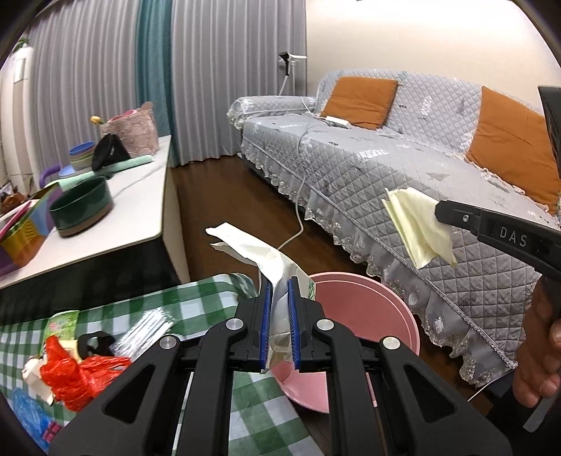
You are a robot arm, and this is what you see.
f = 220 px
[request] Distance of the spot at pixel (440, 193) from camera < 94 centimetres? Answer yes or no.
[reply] yes
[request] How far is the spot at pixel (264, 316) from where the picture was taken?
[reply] 8.6 centimetres
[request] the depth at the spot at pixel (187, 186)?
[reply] 147.0 centimetres
